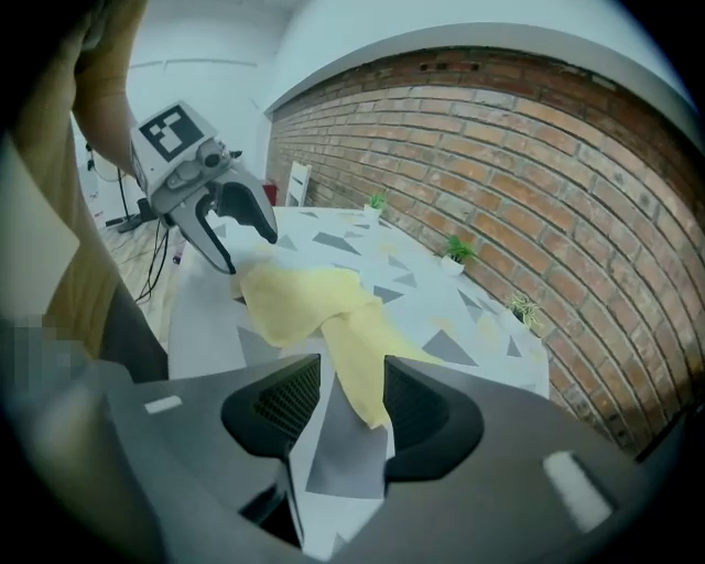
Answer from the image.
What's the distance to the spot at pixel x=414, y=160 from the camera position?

0.474 meters

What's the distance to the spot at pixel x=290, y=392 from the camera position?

0.074 meters

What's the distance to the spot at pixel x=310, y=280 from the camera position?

0.243 meters

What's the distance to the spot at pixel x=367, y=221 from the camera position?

0.570 meters

